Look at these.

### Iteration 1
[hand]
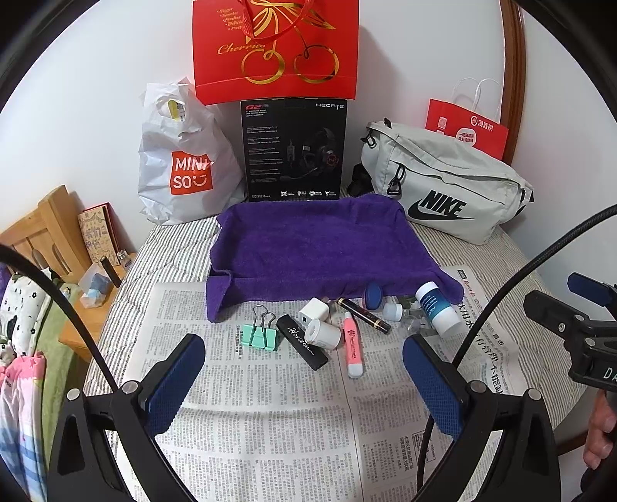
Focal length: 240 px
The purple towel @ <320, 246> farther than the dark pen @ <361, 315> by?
11.2 centimeters
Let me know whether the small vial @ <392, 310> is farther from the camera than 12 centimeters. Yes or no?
yes
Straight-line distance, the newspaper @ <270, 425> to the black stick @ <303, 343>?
10.3 centimeters
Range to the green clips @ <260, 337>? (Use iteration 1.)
26.8 centimeters

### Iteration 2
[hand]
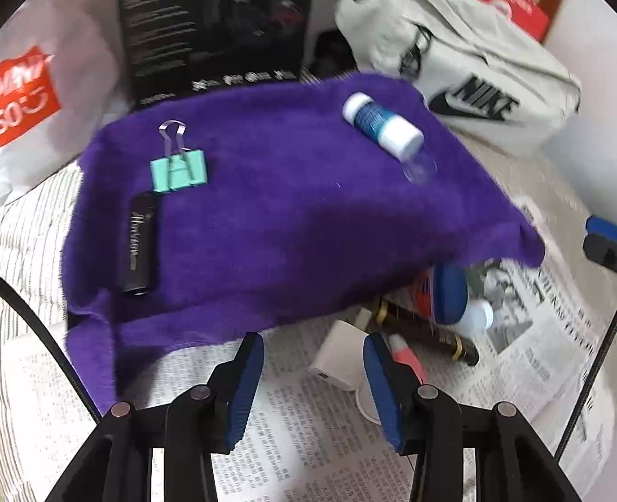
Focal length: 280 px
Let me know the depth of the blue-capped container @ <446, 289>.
13.8 centimeters
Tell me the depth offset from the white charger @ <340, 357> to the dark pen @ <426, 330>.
2.2 centimeters

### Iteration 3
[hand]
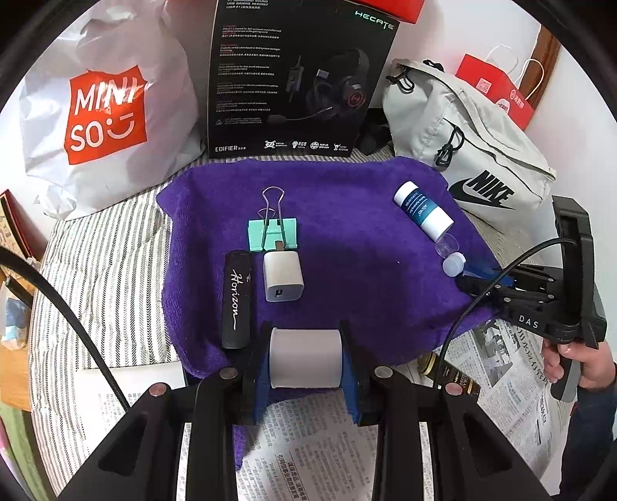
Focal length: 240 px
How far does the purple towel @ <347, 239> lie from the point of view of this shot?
23.0 centimeters
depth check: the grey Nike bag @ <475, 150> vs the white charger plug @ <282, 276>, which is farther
the grey Nike bag
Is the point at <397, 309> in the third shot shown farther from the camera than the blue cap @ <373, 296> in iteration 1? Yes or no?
no
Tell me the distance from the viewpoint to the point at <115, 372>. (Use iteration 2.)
10.3 centimeters

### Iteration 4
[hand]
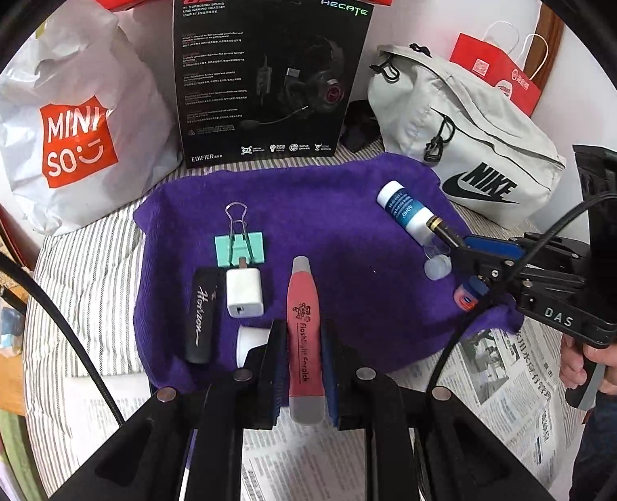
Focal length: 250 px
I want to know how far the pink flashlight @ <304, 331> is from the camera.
11.4 centimeters
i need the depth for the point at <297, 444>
13.8 centimeters
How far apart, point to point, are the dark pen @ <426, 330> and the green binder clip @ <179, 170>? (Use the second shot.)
20.4 centimeters
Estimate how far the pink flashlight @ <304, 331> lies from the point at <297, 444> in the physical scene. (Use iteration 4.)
10.3 centimeters
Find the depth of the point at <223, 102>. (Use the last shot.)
23.2 centimeters
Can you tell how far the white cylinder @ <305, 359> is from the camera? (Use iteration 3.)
9.2 centimeters
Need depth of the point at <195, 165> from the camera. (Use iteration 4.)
28.5 centimeters
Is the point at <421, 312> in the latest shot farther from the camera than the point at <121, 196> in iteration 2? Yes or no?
yes
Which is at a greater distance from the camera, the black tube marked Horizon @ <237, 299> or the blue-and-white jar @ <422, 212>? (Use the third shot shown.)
the blue-and-white jar
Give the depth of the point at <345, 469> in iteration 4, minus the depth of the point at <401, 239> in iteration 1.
-28.8 centimeters
